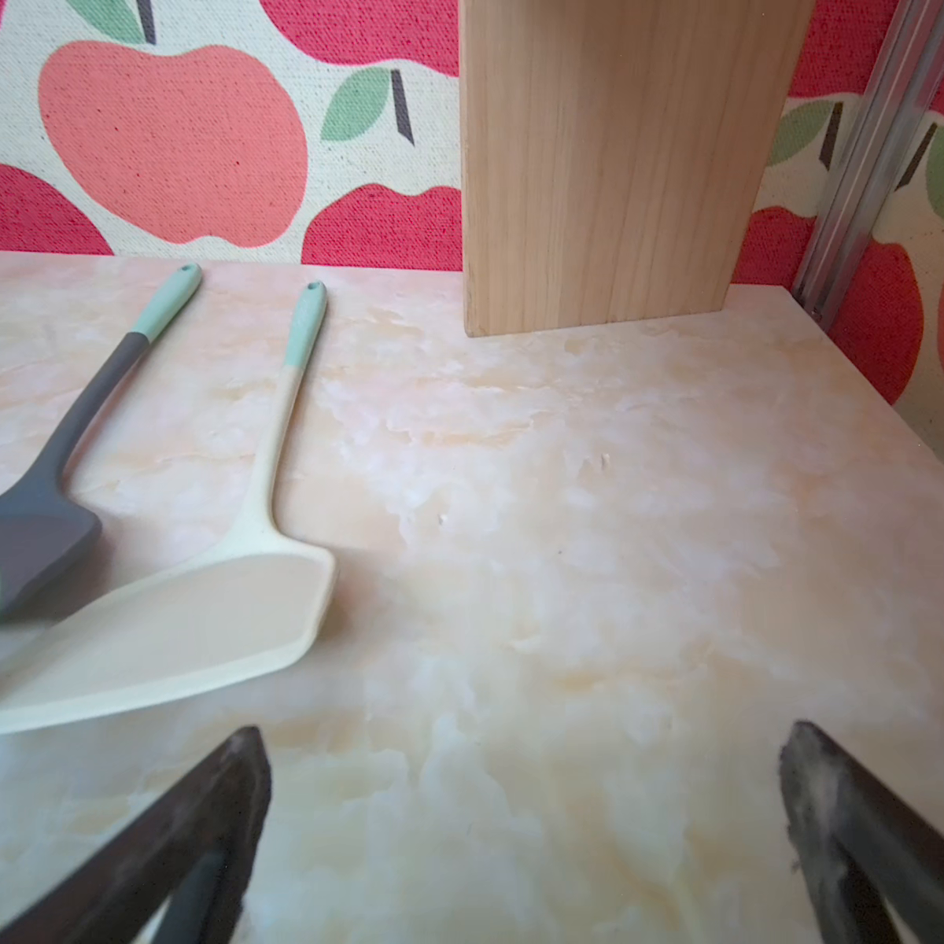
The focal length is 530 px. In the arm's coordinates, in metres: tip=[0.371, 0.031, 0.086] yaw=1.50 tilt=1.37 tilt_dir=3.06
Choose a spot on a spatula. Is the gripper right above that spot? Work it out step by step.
Spatula: at (20, 522)
Going straight down, the gripper lands at: (503, 894)
Error right in the picture ≈ -0.197 m
Error up in the picture ≈ 0.103 m
Picture right, in the arm's axes = (cos(yaw), sin(yaw)) = (cos(1.50), sin(1.50)) = (0.071, 0.997)
Picture up, in the arm's axes = (-sin(yaw), cos(yaw)) = (-0.997, 0.071)
Move = error right · picture right + error up · picture up = -0.197 · (0.071, 0.997) + 0.103 · (-0.997, 0.071) = (-0.117, -0.189) m
Target = tip + move = (0.371, 0.031) + (-0.117, -0.189) = (0.254, -0.158) m
Distance to move = √((-0.117)² + (-0.189)²) = 0.222 m
Lined up (within 0.02 m)? 0.222 ≥ 0.02, so no
